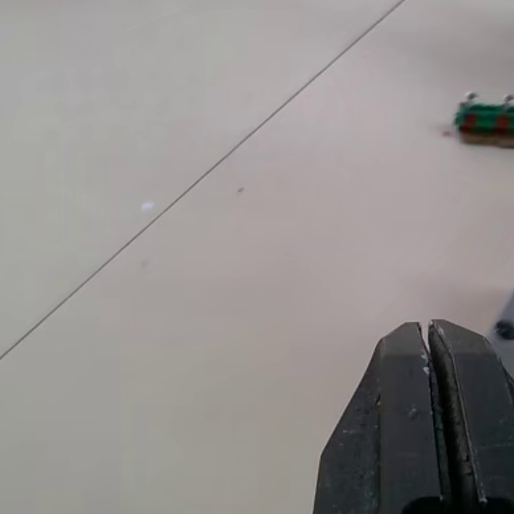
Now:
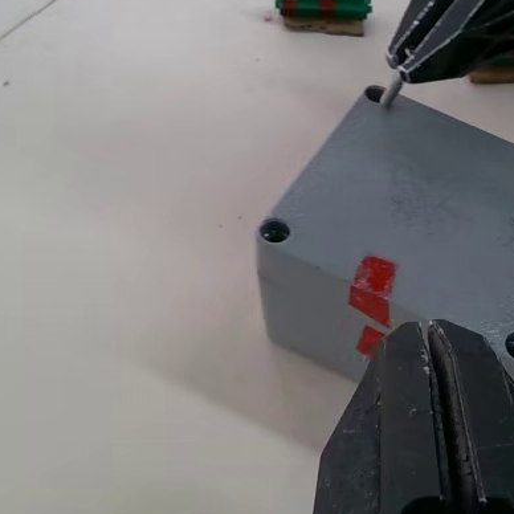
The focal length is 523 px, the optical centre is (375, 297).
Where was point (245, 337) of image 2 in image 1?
hidden
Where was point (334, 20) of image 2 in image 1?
[505, 135]
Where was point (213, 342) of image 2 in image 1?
hidden
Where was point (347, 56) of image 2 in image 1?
out of view
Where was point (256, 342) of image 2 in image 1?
hidden
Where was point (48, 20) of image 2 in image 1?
[265, 136]
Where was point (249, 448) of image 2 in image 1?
out of view
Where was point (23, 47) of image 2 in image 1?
[248, 160]
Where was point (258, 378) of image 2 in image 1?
hidden
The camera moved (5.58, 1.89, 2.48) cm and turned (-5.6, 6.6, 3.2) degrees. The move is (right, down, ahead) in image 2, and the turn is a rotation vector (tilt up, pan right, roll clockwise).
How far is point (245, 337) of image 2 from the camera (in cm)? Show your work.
In image 1: hidden, so can't triangulate
Depth by eye ≈ 17.2 cm
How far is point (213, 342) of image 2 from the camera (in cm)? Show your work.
In image 1: hidden, so can't triangulate
Depth by eye ≈ 16.9 cm
